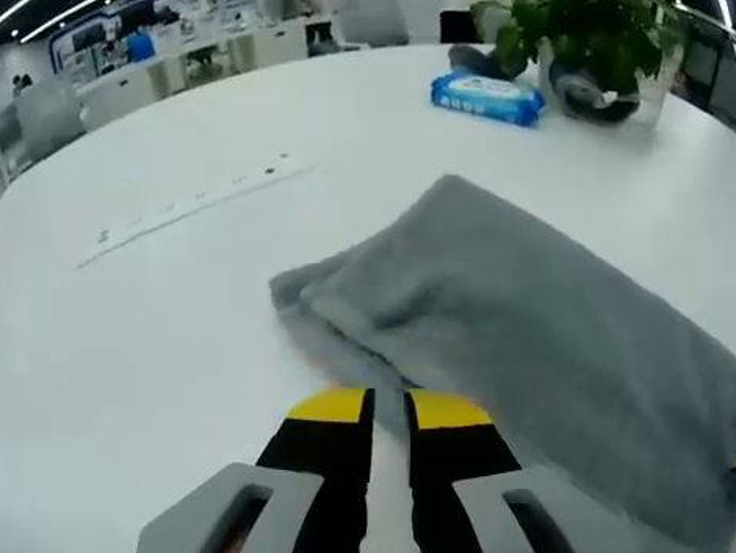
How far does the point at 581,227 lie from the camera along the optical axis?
247 mm

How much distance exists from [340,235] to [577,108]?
46.8 centimetres

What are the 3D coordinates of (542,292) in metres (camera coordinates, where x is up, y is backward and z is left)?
(-0.011, -0.175, -0.101)

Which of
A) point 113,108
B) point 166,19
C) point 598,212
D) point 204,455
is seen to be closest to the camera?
point 204,455

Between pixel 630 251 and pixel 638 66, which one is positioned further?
pixel 638 66

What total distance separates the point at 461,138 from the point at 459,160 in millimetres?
59

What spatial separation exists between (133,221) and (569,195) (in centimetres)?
44.7

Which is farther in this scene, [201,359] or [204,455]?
[201,359]

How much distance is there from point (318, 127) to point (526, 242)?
0.313 metres

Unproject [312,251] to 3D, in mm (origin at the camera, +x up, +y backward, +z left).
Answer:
(18, -240, 41)

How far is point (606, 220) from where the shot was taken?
253 millimetres

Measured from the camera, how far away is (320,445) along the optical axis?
0.246ft

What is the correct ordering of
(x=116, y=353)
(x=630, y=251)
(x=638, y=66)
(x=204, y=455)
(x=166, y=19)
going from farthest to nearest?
1. (x=166, y=19)
2. (x=638, y=66)
3. (x=630, y=251)
4. (x=116, y=353)
5. (x=204, y=455)

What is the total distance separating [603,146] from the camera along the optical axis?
0.369 meters

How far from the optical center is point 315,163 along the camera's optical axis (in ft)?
1.082

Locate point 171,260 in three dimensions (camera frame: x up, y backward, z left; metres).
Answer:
(0.010, -0.240, 0.162)

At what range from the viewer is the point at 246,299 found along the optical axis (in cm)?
21.1

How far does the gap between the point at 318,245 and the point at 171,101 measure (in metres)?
0.686

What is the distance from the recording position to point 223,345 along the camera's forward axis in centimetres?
18.8

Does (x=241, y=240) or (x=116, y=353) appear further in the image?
(x=241, y=240)

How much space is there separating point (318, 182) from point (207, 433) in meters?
0.236

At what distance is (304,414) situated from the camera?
9.1 centimetres

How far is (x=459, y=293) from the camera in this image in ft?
0.587
